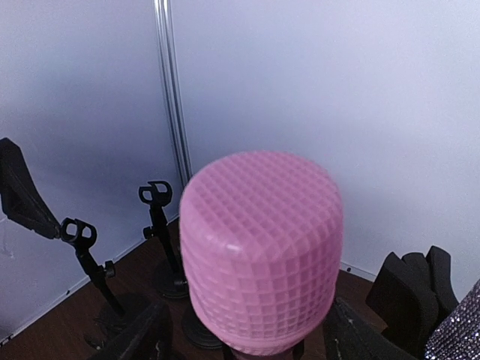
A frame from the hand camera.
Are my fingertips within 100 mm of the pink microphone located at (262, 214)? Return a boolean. True
